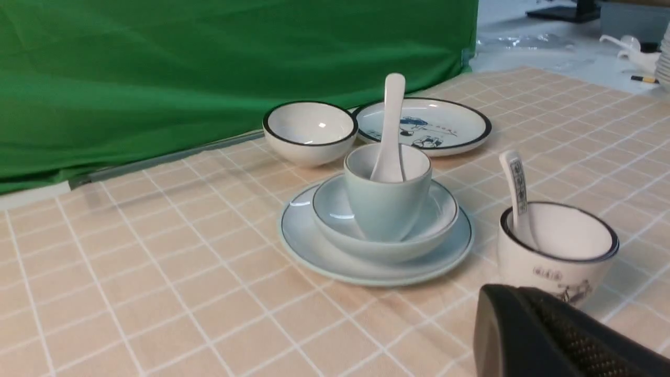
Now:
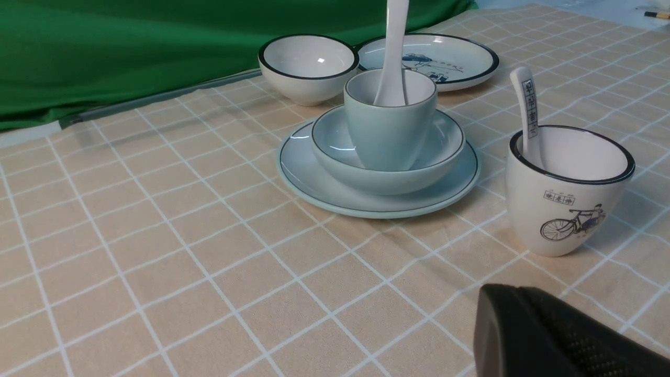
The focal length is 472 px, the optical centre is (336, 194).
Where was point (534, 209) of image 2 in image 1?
[524, 282]
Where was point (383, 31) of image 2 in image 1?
[382, 94]
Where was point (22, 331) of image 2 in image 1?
out of view
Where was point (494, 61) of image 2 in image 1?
[487, 127]
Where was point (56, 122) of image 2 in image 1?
[66, 183]
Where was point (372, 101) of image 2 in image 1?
[370, 175]
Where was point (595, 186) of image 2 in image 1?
[580, 265]
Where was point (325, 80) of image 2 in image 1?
[326, 146]
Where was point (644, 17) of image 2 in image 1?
[631, 80]
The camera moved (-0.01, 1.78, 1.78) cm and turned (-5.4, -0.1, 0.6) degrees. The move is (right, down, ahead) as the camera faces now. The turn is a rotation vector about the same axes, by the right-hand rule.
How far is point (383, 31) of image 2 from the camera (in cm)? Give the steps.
Same point in image 1: (382, 94)
Lens distortion: small
With the camera's turn undone = (382, 94) rotated by (5.4, 0.1, -0.6) degrees = (383, 46)
Shift in y = 46 - 31 = 15 px
Pixels from centre = 46 - 194 = -148 px
Depth = (focal length * move down - pixels from centre * move ahead) / shift = (472 * 1.78 - (-148) * 1.78) / 15 = (840.16 - (-263.44)) / 15 = 1103.6 / 15 = 73.6 cm
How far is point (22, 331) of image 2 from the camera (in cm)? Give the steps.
Same point in image 1: out of view, so can't triangulate
Depth by eye ~ 29.2 cm
